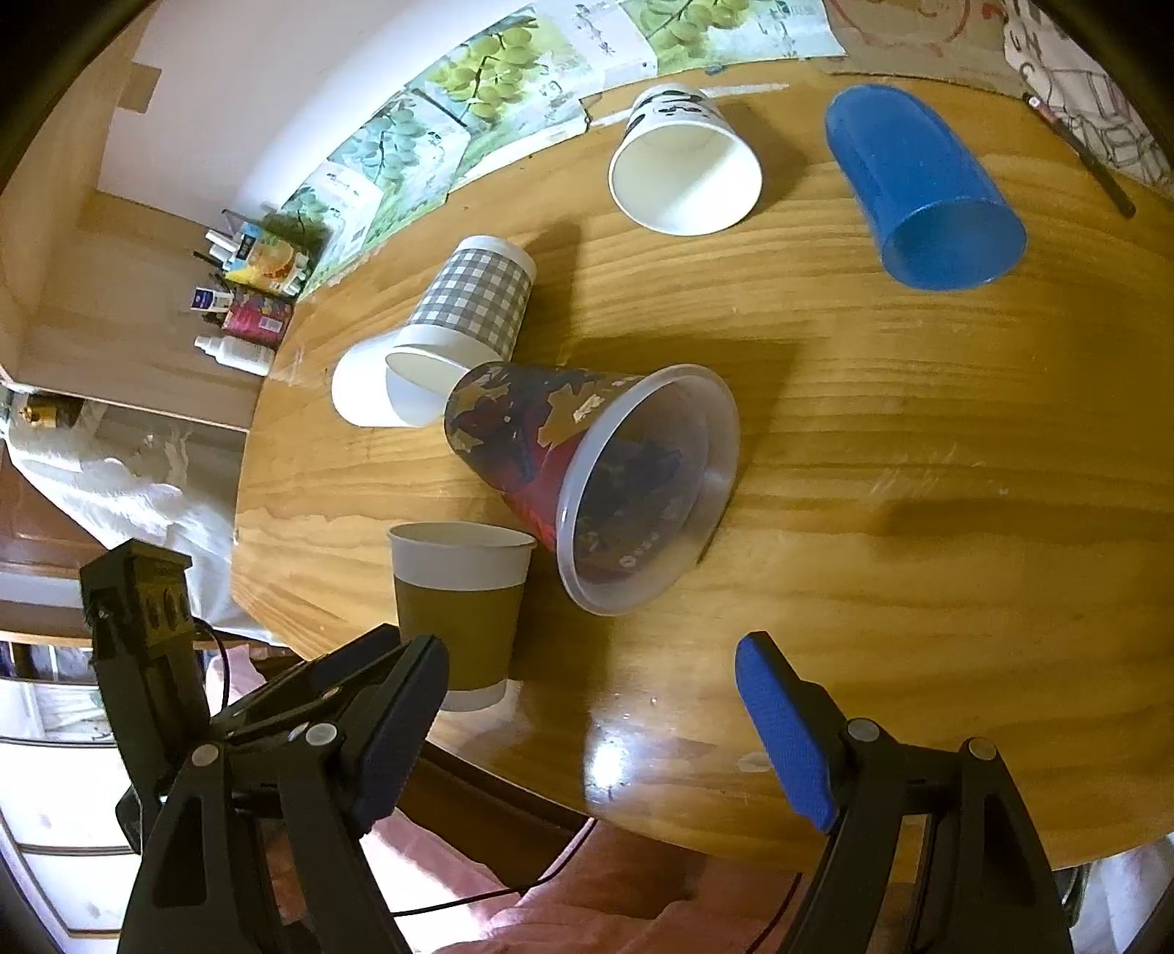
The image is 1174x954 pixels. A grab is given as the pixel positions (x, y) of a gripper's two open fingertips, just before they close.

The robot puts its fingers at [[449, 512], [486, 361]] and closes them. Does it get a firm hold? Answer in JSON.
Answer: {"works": false, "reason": "slips"}

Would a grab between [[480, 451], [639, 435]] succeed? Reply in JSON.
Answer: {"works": false, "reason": "too_narrow"}

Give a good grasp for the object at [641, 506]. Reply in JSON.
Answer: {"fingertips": [[525, 547], [579, 351]]}

